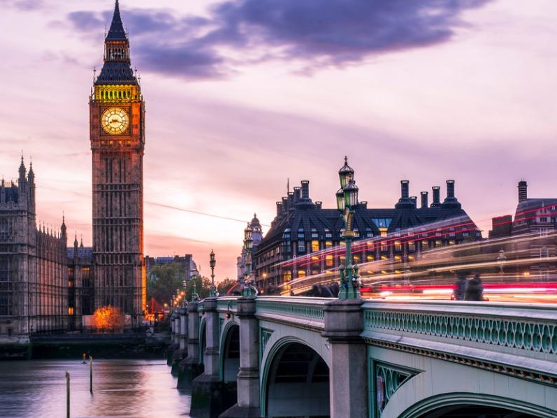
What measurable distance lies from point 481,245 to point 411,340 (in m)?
55.0

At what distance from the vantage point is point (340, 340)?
70.4 ft

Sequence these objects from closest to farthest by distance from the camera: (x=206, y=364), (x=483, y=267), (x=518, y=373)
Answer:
(x=518, y=373) → (x=206, y=364) → (x=483, y=267)

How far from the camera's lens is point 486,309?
14.1 metres

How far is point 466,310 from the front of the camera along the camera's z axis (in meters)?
14.8

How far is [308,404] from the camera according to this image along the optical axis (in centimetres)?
3918

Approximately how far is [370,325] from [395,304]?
1.92 m

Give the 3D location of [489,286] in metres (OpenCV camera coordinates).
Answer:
(7.07, 2.61, 35.55)

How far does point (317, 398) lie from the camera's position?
39339mm

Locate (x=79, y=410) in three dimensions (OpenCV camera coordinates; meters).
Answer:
(-12.50, 12.66, 66.13)

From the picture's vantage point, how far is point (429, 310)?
16.6 meters

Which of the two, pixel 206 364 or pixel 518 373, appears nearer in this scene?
pixel 518 373

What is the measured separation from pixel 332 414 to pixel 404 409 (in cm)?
434

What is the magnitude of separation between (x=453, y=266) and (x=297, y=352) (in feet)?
98.4

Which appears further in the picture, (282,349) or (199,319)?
(199,319)

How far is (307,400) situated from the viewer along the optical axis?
128 ft

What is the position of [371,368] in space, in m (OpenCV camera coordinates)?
(1.86, 3.21, 21.25)

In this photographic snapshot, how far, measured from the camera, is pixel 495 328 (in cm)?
1383

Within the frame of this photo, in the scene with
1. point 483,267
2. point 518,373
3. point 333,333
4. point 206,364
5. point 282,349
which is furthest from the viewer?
point 483,267

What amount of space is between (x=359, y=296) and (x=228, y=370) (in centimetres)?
3617

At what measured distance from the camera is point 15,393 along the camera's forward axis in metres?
78.6

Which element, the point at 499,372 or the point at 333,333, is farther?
the point at 333,333

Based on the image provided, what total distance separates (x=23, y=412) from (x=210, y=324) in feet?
48.9
